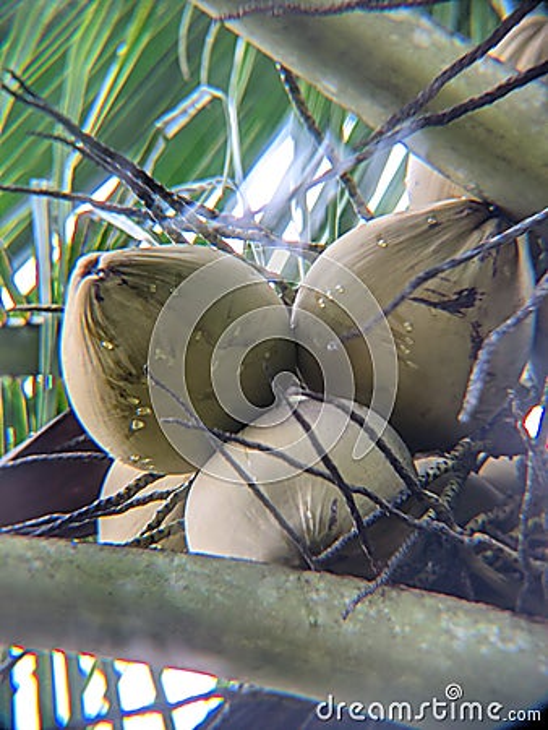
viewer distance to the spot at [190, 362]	113 cm
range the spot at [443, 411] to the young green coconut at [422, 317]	8 cm
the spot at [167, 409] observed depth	113 cm
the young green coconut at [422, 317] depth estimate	114 cm
